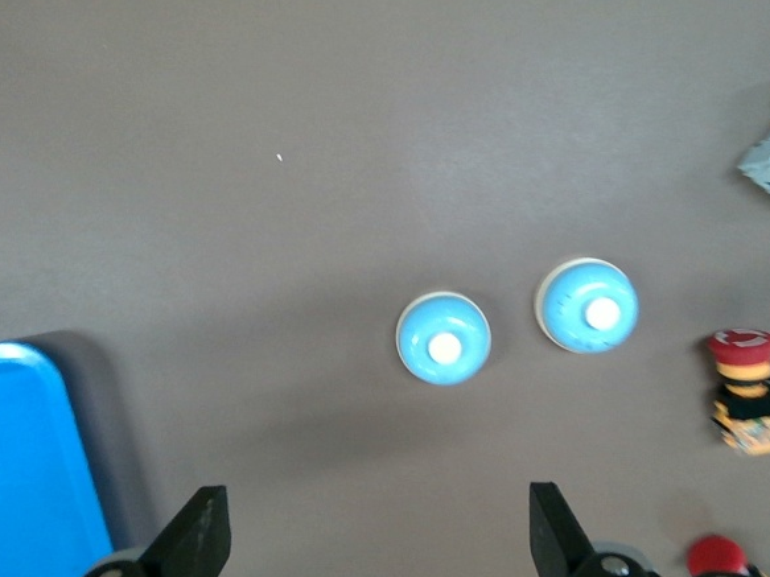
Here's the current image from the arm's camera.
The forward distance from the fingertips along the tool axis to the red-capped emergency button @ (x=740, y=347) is 0.159 m.
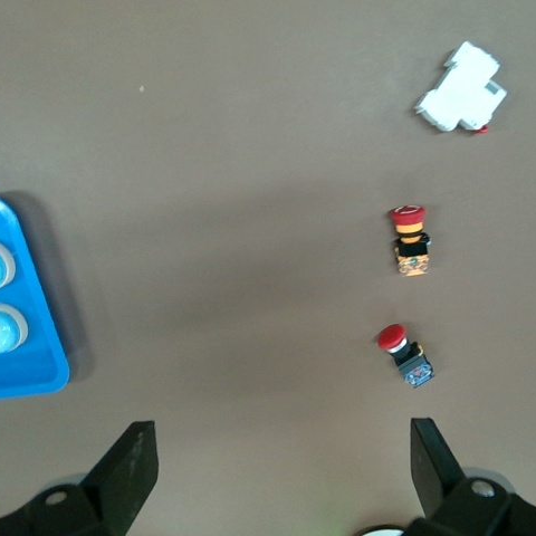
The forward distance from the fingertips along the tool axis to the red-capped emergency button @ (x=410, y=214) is 0.327 m.
